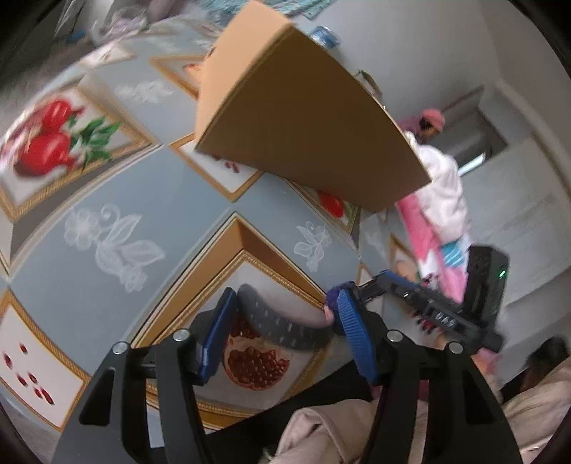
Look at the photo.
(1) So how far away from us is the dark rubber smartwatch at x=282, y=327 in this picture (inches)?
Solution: 4.9
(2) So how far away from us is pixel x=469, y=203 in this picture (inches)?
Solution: 86.1
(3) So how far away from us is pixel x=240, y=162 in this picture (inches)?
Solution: 6.8
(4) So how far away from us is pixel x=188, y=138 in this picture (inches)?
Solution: 5.8
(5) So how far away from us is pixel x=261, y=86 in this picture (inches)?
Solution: 4.3
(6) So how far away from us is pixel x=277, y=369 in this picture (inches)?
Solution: 5.0
